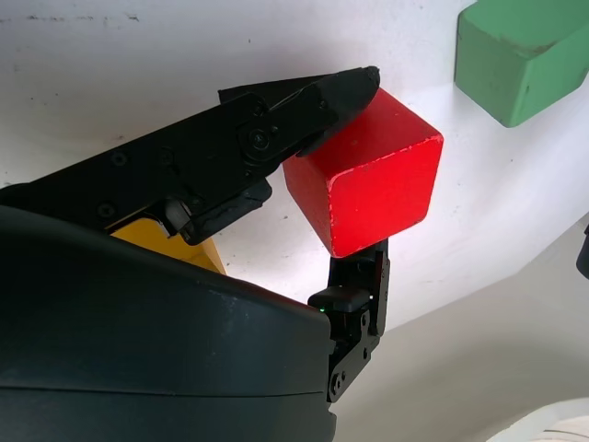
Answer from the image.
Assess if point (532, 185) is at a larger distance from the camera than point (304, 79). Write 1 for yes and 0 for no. 1
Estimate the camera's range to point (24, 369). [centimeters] around 4.5cm
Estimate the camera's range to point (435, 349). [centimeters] around 95.2cm
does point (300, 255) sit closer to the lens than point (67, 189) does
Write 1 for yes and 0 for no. 0
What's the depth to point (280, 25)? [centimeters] around 14.9cm
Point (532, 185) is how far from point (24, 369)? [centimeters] around 51.0cm
